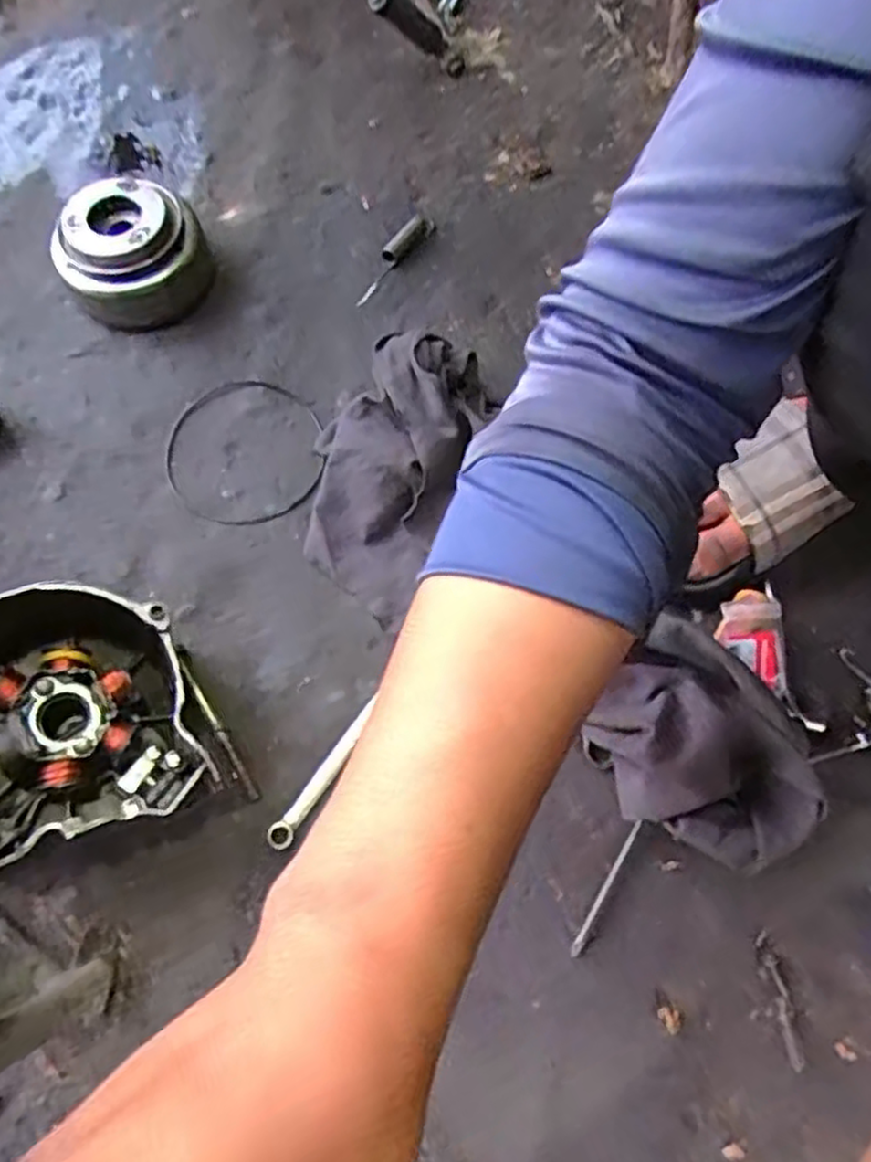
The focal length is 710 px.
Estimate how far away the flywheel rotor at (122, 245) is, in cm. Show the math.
Edge pixels: (49, 251), (211, 251)
True size ≈ 12.2 cm
Apparent size = 211 − 49 = 162 px
Distance = focal length × true size ÷ apparent size = 710 × 12.2 ÷ 162 = 53.5 cm
